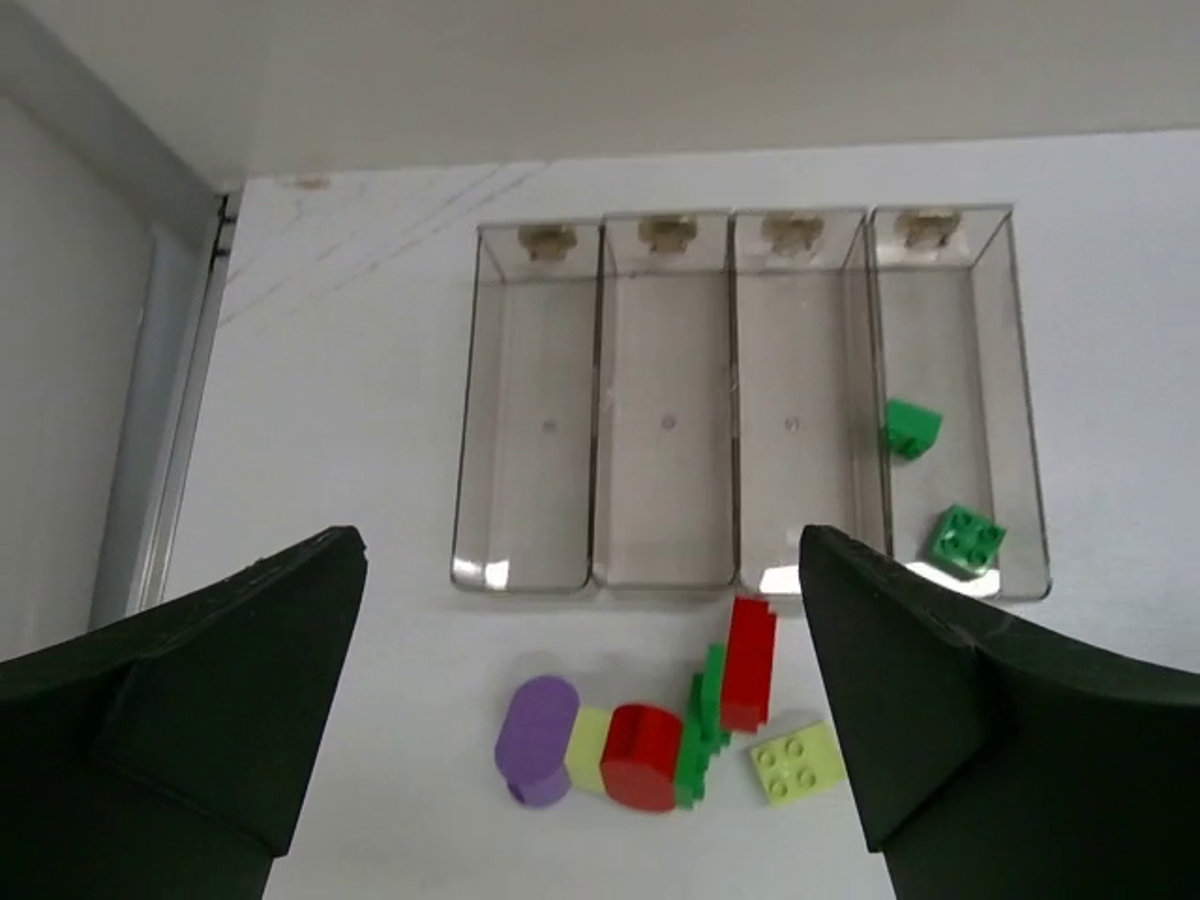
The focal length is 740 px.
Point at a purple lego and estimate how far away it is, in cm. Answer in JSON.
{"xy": [535, 735], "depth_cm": 39.1}
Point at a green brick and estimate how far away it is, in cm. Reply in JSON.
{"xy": [910, 426], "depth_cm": 42.4}
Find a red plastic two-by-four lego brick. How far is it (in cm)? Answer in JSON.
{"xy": [752, 627], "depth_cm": 38.8}
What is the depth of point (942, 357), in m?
0.466
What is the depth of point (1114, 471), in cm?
43.4
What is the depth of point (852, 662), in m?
0.119
